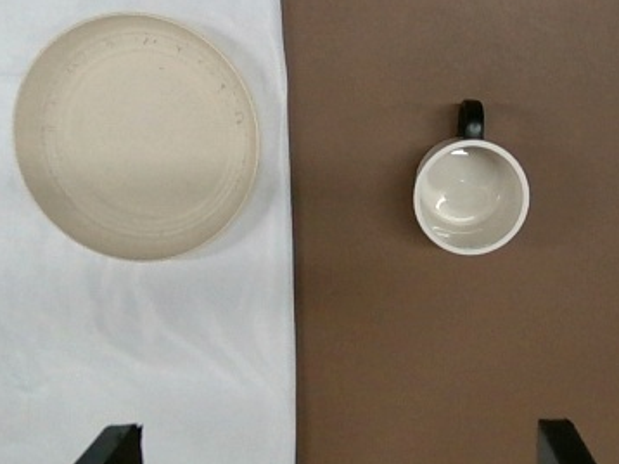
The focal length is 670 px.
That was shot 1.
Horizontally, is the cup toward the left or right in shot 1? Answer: right
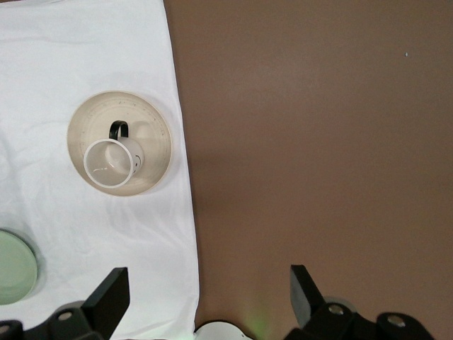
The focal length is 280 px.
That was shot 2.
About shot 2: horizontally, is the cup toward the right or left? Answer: left
